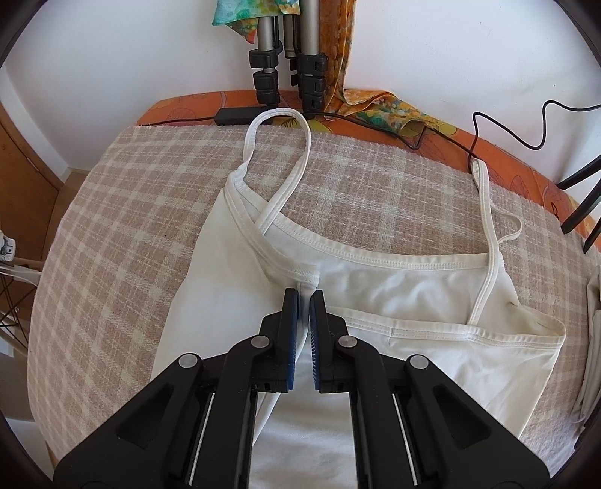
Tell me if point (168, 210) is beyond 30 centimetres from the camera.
no

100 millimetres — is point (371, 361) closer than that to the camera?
yes

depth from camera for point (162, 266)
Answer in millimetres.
152

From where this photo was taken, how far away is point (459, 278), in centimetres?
12.7

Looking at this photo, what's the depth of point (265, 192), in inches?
6.8

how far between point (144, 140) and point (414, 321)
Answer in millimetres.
342

